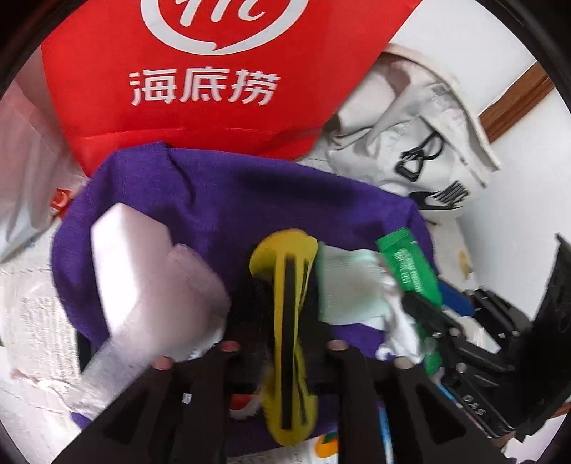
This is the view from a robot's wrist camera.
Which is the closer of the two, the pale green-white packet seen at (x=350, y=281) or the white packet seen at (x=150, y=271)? It looks like the white packet is nearer.
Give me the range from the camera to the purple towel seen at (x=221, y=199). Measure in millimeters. I'd say 171 mm.
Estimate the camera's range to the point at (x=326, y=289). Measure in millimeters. Maybe 171 mm.
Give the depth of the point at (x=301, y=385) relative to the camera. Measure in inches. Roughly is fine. Close to 3 in.
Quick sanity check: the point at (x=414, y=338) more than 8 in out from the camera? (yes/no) no
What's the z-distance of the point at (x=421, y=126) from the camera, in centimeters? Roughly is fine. I'd estimate 16 cm.
